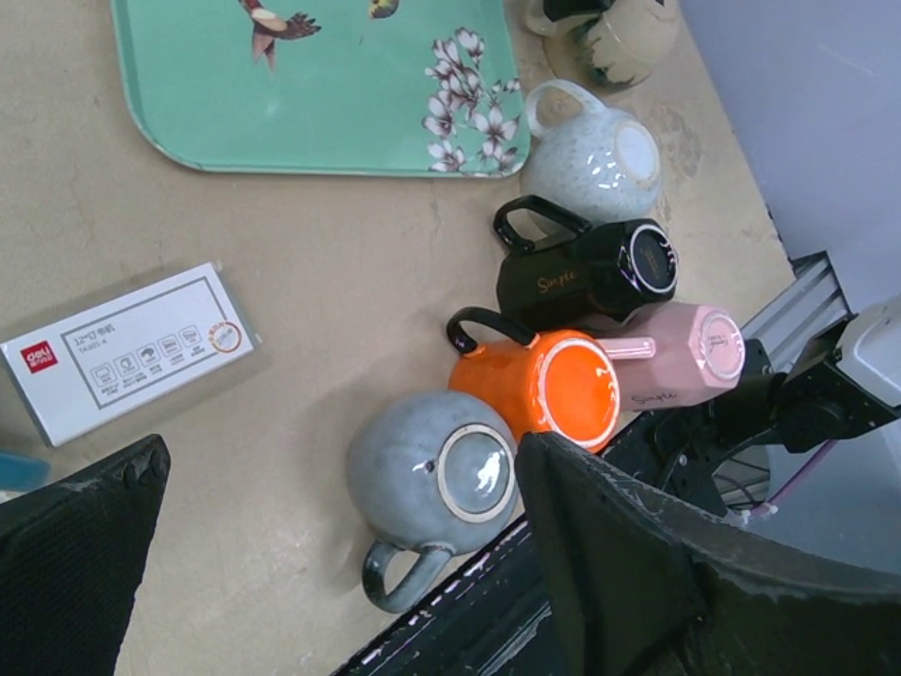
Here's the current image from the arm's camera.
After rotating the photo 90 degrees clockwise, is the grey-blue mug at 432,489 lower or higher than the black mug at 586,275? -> higher
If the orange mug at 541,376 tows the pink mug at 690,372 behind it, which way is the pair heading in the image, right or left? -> left
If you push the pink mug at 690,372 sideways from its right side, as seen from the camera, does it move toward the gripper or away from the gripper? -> toward the gripper
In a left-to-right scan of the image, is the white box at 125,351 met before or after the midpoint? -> before
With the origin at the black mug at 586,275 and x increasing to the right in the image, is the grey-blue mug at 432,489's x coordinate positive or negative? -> negative
